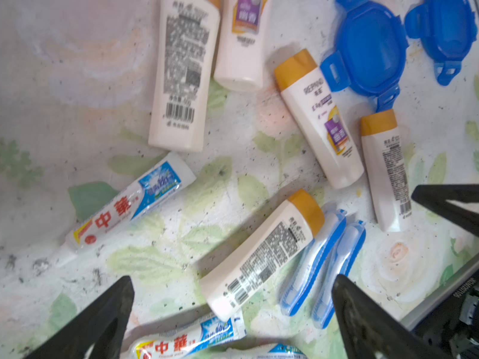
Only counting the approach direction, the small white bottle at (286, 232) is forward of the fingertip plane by 7.3 centimetres.
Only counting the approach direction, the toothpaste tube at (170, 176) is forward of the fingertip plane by 7.5 centimetres.
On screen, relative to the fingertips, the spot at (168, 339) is lower.
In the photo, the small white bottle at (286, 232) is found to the right of the gripper.
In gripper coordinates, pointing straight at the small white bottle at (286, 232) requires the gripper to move down.
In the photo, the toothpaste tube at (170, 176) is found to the left of the gripper.
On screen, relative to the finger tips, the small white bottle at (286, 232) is higher.
